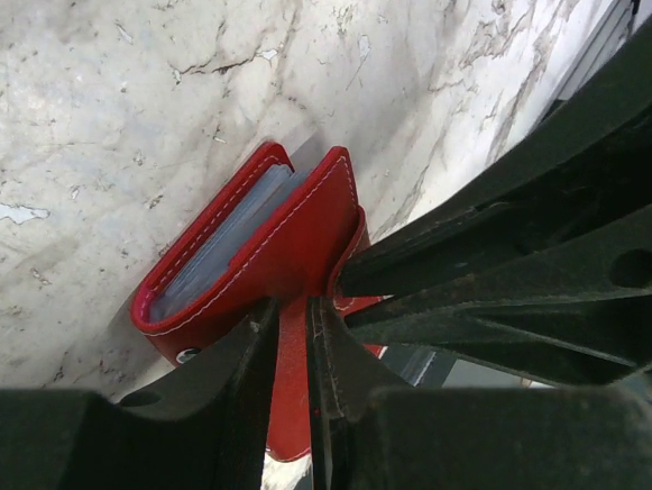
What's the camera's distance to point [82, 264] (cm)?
11.2
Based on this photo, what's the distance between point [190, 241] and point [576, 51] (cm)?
41.4
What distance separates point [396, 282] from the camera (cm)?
15.8
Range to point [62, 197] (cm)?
10.3
